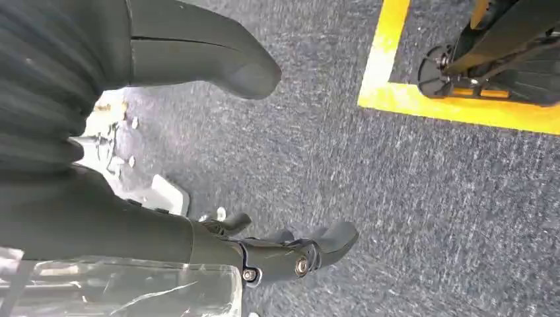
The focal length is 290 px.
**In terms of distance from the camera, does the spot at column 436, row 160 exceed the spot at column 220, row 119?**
no

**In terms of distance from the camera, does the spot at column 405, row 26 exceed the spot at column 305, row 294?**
no

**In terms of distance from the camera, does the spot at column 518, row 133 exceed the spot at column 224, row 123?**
no

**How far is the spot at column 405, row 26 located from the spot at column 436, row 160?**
Around 0.299 m, point to point.

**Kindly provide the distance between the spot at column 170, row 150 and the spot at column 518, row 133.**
Around 1.162 m.

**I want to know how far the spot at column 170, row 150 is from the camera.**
1.237 m or so.

